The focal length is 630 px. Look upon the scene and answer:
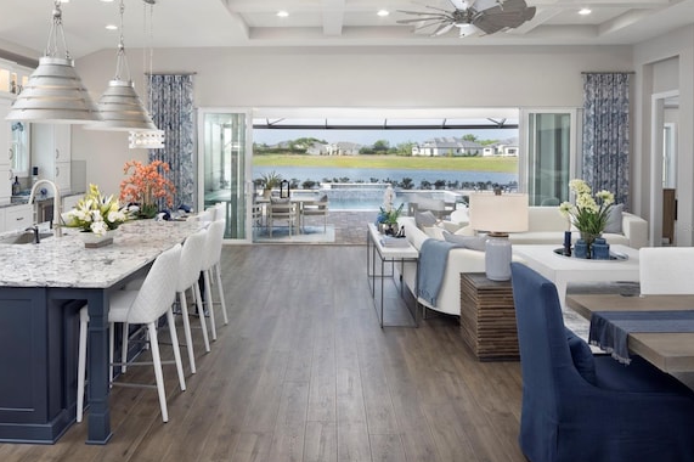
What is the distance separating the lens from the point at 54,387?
3.10 m

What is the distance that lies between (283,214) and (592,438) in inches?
354

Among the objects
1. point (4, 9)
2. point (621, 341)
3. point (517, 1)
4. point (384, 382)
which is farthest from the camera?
point (4, 9)

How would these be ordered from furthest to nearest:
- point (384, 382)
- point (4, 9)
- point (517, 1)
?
point (4, 9) → point (517, 1) → point (384, 382)

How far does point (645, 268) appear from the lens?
3417 mm

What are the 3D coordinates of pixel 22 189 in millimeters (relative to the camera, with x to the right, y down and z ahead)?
(-4501, -582, 8714)

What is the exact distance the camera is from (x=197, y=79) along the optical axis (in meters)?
9.85

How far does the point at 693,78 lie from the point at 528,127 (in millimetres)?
2484

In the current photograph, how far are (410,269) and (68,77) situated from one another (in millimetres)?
3605

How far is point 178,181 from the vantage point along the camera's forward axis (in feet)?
32.4

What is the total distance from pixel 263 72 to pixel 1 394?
7.56 metres

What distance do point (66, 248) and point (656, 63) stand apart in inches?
344

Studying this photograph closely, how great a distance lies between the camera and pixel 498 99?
9.82 metres

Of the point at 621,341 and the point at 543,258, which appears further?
the point at 543,258

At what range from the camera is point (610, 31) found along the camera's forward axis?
880cm

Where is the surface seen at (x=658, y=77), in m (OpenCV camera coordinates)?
(4.58, -2.27, 9.38)

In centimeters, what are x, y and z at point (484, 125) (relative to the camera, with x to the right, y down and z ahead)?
(399, -305, 1843)

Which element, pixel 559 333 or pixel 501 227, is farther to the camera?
pixel 501 227

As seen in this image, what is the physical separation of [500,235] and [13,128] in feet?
22.8

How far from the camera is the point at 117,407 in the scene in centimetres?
353

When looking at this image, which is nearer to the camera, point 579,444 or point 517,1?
point 579,444

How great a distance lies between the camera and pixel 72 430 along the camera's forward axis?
3.20 m

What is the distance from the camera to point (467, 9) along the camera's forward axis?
5.08 metres
